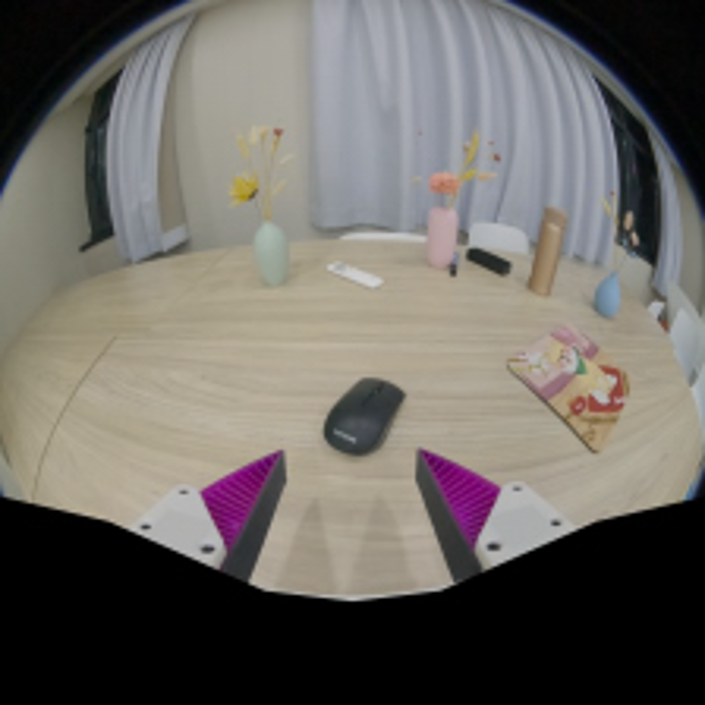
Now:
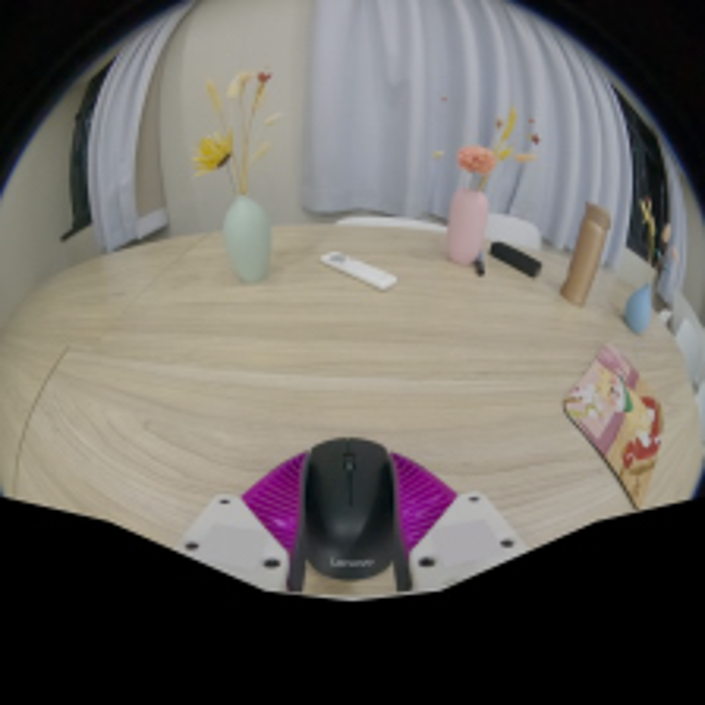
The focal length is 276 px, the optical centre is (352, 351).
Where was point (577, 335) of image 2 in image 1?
[534, 317]
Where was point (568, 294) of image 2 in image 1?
[533, 286]
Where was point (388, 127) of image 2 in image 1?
[383, 149]
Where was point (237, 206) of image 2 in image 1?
[263, 228]
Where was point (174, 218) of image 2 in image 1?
[195, 233]
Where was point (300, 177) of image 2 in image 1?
[308, 197]
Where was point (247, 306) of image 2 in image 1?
[273, 302]
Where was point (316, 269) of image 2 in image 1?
[323, 275]
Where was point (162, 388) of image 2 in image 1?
[214, 355]
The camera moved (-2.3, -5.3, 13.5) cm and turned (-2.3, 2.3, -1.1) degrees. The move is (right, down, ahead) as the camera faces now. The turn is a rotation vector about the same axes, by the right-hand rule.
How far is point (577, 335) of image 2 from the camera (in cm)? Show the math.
Same point in image 1: (534, 317)
Lens distortion: too large to triangulate
Depth by eye ≈ 33.7 cm
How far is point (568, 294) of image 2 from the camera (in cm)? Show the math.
Same point in image 1: (533, 286)
Lens distortion: too large to triangulate
Depth by eye ≈ 41.4 cm
